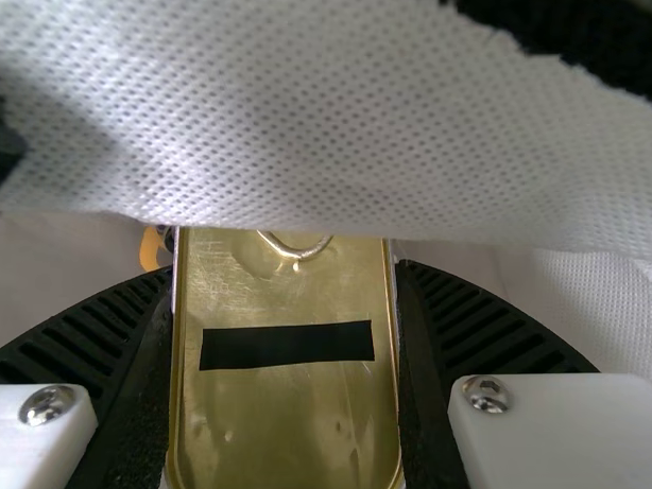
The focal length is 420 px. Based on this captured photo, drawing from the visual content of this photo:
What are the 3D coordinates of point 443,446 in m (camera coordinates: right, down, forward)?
(0.018, 0.030, 0.062)

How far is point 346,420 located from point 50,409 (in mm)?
60

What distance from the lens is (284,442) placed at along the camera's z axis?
3.72 inches

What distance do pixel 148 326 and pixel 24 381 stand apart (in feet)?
0.077

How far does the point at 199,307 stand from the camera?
0.098 metres

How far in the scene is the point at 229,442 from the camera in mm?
94

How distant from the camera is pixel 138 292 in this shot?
0.101 m

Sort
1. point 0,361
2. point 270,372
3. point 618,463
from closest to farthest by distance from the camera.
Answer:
point 618,463
point 0,361
point 270,372

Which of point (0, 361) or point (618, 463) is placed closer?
point (618, 463)

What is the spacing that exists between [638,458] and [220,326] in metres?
0.079

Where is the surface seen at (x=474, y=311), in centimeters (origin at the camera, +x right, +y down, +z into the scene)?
(3.3, 1.5, 9.2)

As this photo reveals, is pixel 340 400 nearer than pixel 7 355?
No

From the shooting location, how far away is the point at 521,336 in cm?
8.1

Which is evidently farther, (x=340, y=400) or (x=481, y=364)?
(x=340, y=400)

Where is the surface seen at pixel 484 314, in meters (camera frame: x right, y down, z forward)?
(0.034, 0.015, 0.089)

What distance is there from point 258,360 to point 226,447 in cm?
2.0

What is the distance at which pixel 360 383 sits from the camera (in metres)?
0.098

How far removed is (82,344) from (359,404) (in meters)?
0.061

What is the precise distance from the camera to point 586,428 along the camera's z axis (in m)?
0.058

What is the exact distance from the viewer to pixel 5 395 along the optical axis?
6.3 centimetres

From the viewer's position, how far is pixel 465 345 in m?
0.081

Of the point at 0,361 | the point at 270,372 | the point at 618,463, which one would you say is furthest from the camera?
the point at 270,372

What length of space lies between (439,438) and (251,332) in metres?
0.050
